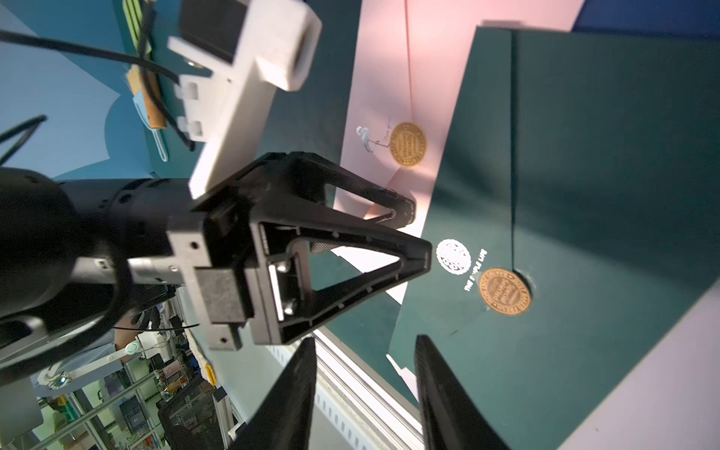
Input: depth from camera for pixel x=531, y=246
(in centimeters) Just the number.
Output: 13.0
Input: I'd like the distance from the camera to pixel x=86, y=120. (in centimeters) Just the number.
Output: 50.5
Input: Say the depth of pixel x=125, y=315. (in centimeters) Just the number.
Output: 14.2
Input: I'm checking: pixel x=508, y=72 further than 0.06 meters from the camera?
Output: yes
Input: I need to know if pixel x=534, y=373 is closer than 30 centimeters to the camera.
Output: yes
